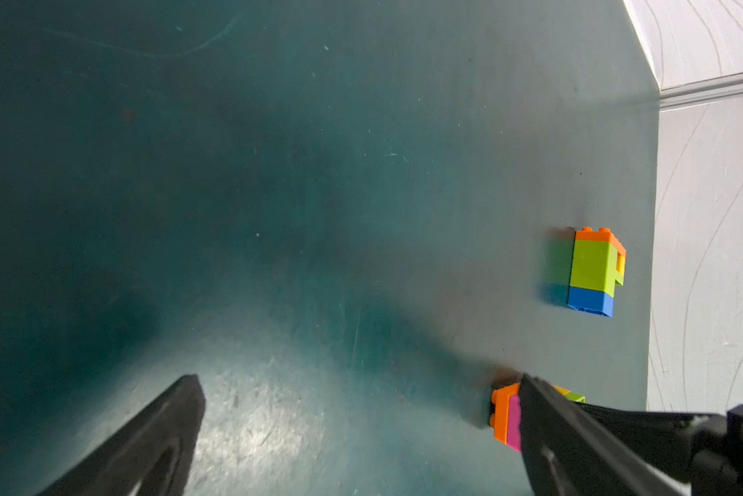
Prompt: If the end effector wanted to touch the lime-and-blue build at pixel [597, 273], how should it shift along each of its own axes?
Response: right by 230 mm, then down by 107 mm, then forward by 199 mm

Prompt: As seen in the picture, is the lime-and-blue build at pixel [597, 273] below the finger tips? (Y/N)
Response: N

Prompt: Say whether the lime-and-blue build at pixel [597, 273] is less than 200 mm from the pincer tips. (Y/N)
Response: N

